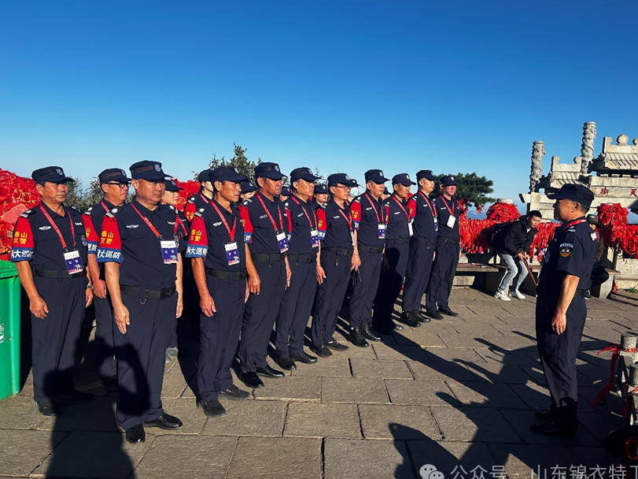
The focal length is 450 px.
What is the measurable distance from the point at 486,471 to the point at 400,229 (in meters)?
4.15

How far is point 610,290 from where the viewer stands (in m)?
10.1

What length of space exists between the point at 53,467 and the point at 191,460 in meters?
0.96

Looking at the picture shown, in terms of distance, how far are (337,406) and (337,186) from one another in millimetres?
2963

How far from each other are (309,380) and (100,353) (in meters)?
2.25

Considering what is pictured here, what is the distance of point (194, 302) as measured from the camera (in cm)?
645

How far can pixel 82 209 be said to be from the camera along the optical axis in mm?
10994

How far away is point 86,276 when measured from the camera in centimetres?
450

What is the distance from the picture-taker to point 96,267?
13.3ft

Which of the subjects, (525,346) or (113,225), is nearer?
(113,225)

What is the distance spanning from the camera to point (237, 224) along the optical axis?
14.3 feet

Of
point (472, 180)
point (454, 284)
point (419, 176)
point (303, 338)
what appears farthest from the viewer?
point (472, 180)

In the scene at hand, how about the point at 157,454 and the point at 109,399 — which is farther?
the point at 109,399

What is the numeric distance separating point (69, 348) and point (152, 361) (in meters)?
1.19

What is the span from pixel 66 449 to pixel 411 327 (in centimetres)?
522

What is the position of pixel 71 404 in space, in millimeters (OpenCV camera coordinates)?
(-2338, 1557, 4240)

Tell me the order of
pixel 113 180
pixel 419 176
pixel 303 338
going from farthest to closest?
pixel 419 176, pixel 303 338, pixel 113 180

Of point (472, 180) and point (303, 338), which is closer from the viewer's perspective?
point (303, 338)

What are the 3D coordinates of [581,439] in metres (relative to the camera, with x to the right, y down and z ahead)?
(2.33, 1.77, 3.88)

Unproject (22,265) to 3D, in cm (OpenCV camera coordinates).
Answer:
(-259, 23, 395)

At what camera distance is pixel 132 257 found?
3599mm

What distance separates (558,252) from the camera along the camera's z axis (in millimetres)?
3928

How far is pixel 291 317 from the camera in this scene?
5.48m
